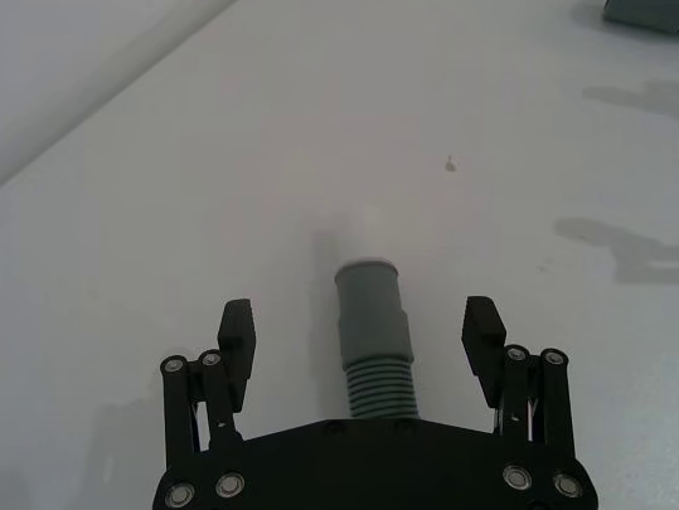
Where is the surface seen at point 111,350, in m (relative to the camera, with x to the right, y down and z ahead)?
(-0.087, 0.037, 0.188)

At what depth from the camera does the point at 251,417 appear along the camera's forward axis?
184 millimetres

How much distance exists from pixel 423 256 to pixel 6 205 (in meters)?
0.181

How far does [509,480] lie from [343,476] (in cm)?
3.2

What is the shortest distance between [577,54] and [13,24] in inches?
11.68

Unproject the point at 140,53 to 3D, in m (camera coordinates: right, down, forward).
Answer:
(-0.115, -0.117, 0.287)

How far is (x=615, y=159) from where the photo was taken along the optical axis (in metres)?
0.249

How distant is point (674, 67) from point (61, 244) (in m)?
0.339

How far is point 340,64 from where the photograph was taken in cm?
26.2

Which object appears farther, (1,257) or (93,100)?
(93,100)

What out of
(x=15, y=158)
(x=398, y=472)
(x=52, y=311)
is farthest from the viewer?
(x=15, y=158)

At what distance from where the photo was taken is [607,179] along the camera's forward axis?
24.2 centimetres

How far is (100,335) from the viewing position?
191mm

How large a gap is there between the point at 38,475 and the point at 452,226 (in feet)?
0.599

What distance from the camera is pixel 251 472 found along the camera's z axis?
9.8cm

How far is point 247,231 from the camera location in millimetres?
219

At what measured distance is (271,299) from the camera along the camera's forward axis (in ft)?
0.676

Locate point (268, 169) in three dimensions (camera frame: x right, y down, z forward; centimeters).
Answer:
(-3.3, -4.0, 23.2)

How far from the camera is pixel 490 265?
21.1cm

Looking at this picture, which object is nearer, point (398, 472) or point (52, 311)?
point (398, 472)

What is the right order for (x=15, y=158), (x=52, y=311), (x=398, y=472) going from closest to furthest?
1. (x=398, y=472)
2. (x=52, y=311)
3. (x=15, y=158)

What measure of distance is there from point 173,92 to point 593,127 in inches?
8.60
